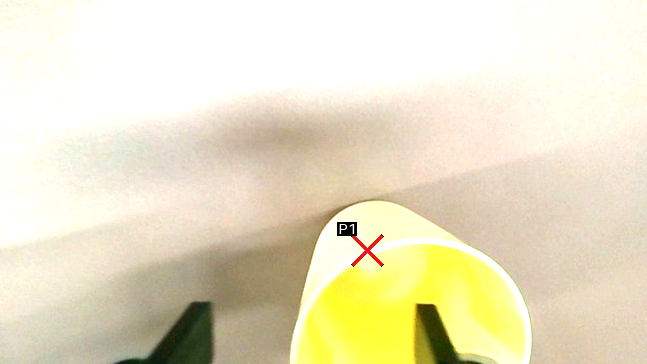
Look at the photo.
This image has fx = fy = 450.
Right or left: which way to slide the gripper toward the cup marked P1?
Pretty sure it's right.
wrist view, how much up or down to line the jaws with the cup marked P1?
1.4 inches up relative to the gripper axis.
